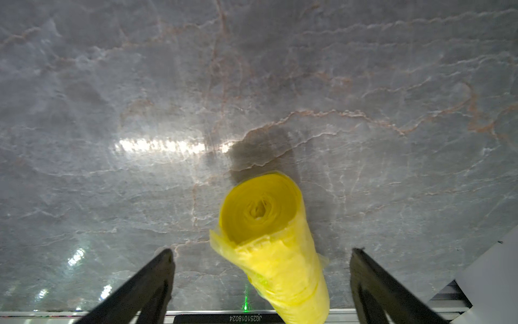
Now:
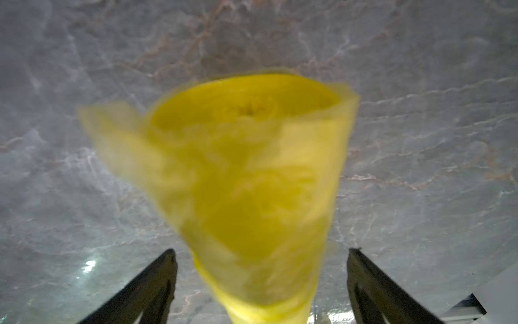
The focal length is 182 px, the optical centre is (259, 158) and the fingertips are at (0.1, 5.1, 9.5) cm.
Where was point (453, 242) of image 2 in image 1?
[439, 206]
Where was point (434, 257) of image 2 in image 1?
[420, 224]
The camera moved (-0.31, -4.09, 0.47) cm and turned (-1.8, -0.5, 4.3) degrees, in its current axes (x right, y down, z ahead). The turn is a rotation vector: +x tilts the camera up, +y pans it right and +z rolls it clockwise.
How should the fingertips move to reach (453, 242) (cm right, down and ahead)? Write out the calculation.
In image 1: (439, 206)
Lens distortion: small
With the camera's turn undone = (439, 206) rotated by (1.8, 0.5, -4.3) degrees = (444, 187)
Shift in y = 187 − 242 = -55 px
Pixels from centre = 187 − 158 = 29 px
Depth = (focal length × move down − pixels from centre × move ahead) ÷ shift = (182 × (-4.09) − 29 × 0.47) ÷ (-55) = (-744.38 − 13.63) ÷ (-55) = -758.01 ÷ (-55) = 13.8 cm
Right of the camera ≈ 14.8 cm
Down from the camera ≈ 6.0 cm
From the fingertips = (right, down, depth) − fingertips = (14.8, 6.0, 13.8) − (0.1, 5.1, 9.5) = (14.7, 0.9, 4.3) cm
Between the fingers? no
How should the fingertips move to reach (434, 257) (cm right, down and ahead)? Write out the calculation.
In image 1: (420, 224)
Lens distortion: small
With the camera's turn undone = (420, 224) rotated by (1.8, 0.5, -4.3) degrees = (426, 206)
Shift in y = 206 − 257 = -51 px
Pixels from centre = 206 − 158 = 48 px
Depth = (focal length × move down − pixels from centre × move ahead) ÷ shift = (182 × (-4.09) − 48 × 0.47) ÷ (-51) = (-744.38 − 22.56) ÷ (-51) = -766.94 ÷ (-51) = 15.0 cm
Right of the camera ≈ 14.5 cm
Down from the camera ≈ 7.7 cm
From the fingertips = (right, down, depth) − fingertips = (14.5, 7.7, 15.0) − (0.1, 5.1, 9.5) = (14.4, 2.6, 5.5) cm
Between the fingers? no
